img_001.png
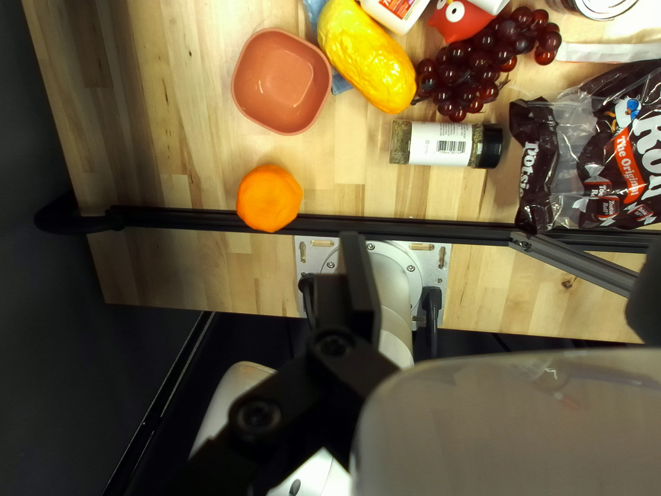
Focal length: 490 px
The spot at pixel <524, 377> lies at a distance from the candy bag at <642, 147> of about forty-eight centimetres.
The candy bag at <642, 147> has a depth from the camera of forty-six centimetres.
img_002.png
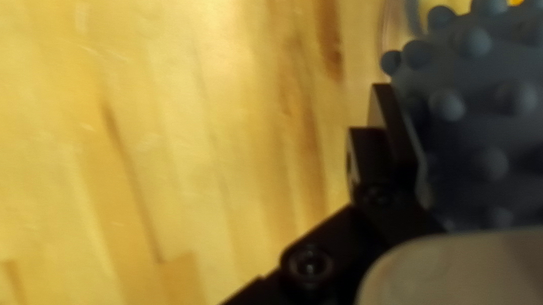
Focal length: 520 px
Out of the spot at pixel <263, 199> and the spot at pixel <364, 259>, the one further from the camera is the spot at pixel <263, 199>.
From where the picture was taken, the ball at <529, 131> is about thirteen centimetres away.
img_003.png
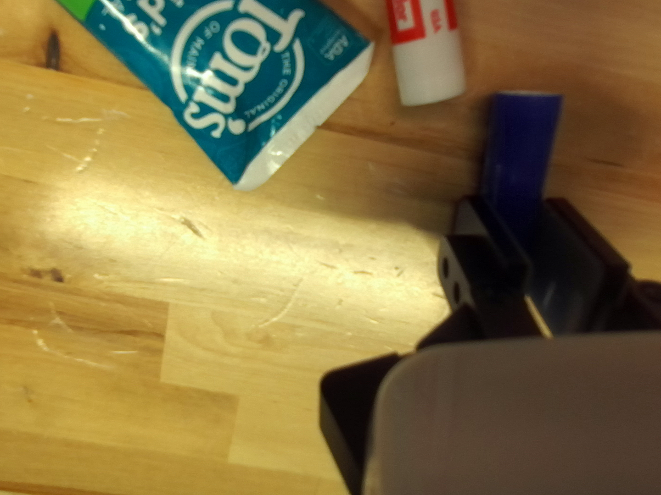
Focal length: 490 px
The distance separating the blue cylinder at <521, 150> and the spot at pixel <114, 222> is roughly thirteen centimetres.
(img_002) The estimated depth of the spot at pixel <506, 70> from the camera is thirteen centimetres.
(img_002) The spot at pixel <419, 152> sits eleven centimetres from the camera.
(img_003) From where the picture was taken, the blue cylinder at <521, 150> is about fourteen centimetres away.
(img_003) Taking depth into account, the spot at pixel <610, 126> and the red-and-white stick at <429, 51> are seven centimetres apart.
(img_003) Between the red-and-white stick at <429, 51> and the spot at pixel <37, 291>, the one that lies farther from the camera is the spot at pixel <37, 291>.
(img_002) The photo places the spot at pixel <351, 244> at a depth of ten centimetres.
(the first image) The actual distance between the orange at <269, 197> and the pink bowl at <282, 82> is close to twelve centimetres.
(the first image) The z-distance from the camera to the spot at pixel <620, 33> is forty-six centimetres.
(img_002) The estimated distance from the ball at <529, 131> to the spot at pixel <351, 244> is six centimetres.
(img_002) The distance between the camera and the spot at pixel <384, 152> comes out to thirteen centimetres.
